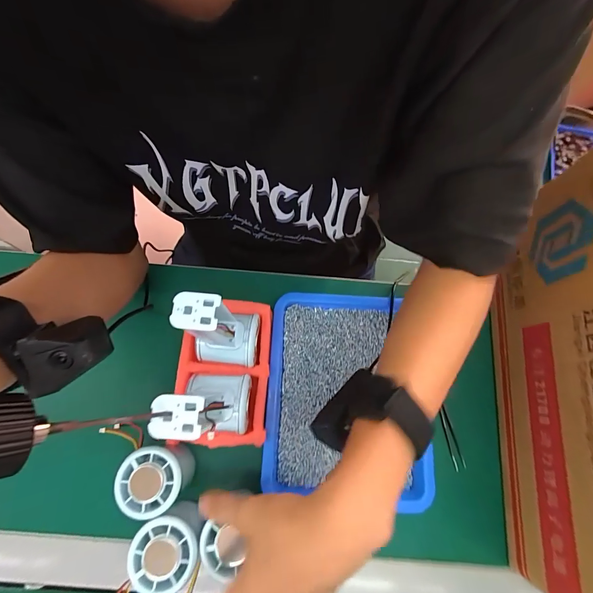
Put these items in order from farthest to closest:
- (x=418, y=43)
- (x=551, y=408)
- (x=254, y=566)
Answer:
(x=551, y=408), (x=254, y=566), (x=418, y=43)

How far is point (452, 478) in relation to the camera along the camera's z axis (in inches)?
14.62

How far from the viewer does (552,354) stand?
289 mm

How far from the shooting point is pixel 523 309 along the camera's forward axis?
33.2 centimetres

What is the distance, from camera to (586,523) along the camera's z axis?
240 mm

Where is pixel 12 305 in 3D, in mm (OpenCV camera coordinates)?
(-173, 5, 193)

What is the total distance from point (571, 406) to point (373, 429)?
188mm

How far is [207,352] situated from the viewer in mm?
313

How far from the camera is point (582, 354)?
0.846 feet

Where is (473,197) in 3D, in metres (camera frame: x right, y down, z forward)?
(0.123, -0.068, 0.218)

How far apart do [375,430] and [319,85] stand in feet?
0.763

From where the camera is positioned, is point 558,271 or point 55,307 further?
point 558,271

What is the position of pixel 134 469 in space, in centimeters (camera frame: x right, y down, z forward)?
(-14.5, 15.5, 28.3)

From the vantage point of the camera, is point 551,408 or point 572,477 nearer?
point 572,477

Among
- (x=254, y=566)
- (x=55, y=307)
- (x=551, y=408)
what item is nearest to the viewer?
(x=254, y=566)

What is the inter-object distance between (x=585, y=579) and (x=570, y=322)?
7.74 inches

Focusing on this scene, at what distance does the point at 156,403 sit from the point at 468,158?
0.251m

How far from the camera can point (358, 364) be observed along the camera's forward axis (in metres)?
0.360

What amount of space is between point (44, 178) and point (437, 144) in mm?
280

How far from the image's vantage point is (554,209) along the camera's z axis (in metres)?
0.305

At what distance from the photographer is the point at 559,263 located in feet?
0.944

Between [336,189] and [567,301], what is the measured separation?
230mm

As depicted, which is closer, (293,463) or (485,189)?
(485,189)
